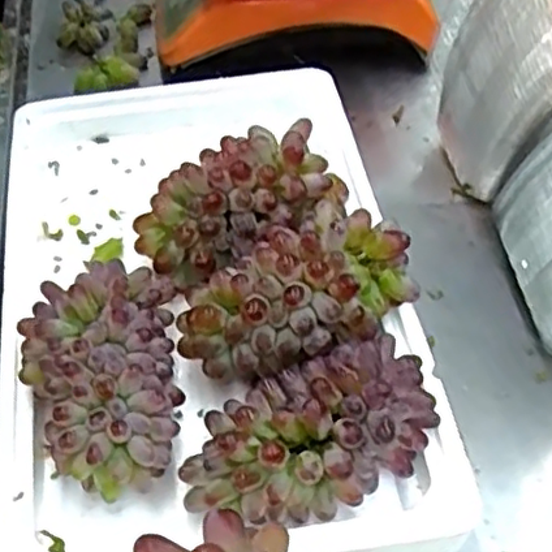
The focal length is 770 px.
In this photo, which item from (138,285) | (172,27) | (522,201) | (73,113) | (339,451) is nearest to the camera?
(339,451)

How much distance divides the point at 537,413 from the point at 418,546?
6.82 inches

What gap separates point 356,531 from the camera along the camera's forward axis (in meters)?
0.470

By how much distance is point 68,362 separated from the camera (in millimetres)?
477

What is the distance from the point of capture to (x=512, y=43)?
606 millimetres

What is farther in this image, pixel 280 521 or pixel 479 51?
pixel 479 51

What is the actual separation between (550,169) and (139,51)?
501mm

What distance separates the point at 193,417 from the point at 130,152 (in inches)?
11.99

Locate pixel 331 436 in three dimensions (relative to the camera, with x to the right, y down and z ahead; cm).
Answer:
(3.4, 9.9, 46.9)

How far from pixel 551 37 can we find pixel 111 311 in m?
0.355

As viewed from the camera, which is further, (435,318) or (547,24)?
(435,318)

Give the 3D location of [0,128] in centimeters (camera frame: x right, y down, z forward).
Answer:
(-28.6, -15.3, 79.2)

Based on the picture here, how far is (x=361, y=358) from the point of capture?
0.489 meters

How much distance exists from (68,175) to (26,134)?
0.054 meters

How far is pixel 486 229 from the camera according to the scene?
710mm

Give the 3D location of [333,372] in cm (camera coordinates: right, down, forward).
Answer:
(3.6, 6.1, 47.8)

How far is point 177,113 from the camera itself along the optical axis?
2.517 ft

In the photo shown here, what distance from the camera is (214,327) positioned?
51.7 cm

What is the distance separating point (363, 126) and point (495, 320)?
0.908 ft

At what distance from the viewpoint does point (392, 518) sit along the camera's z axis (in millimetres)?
480

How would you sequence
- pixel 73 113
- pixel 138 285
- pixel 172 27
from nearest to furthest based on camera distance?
pixel 138 285
pixel 73 113
pixel 172 27

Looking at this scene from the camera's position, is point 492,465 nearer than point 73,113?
Yes

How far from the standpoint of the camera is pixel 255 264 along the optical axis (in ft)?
1.766
